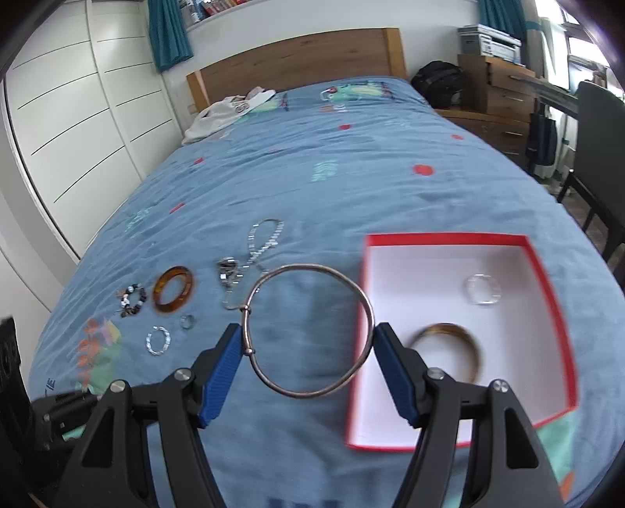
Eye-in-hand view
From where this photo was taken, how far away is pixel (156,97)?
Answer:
1242 millimetres
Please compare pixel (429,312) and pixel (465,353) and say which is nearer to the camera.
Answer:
Pixel (465,353)
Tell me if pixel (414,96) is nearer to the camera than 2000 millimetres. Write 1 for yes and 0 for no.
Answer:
1
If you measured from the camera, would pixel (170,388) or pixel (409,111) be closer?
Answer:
Pixel (170,388)
